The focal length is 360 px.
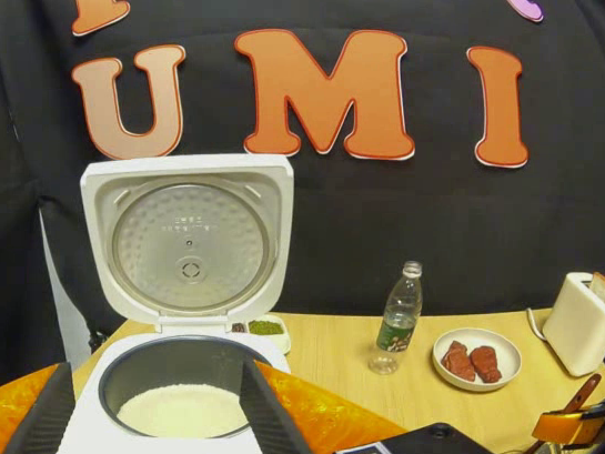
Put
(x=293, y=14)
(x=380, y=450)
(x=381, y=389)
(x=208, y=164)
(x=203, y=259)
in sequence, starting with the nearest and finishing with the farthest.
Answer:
(x=380, y=450) < (x=208, y=164) < (x=203, y=259) < (x=381, y=389) < (x=293, y=14)

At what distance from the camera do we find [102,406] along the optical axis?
272 millimetres

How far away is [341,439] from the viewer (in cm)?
9.3

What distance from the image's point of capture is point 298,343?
2.234 ft

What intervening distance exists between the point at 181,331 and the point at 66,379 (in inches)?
14.10

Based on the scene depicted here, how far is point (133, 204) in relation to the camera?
1.184 feet

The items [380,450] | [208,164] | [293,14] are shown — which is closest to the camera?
[380,450]

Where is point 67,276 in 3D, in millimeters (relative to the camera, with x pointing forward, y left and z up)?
(901, 707, -183)

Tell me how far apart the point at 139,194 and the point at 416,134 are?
22.23 inches

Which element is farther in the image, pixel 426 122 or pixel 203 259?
pixel 426 122

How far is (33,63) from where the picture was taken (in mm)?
687

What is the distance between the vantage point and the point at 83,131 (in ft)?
2.59

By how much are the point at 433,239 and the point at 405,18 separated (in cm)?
51.4

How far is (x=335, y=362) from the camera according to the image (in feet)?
2.05

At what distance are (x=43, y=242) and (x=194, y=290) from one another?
0.74 meters

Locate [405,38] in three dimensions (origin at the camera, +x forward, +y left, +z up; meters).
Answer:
(0.626, -0.262, 0.419)

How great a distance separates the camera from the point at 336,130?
699 millimetres

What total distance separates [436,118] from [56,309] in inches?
48.73

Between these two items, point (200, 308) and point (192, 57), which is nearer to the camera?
point (200, 308)

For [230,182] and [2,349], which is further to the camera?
[2,349]

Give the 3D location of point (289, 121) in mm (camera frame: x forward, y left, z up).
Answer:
(703, 15, 240)

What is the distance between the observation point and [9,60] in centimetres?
65.5

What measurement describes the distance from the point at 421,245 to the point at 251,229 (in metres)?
0.47
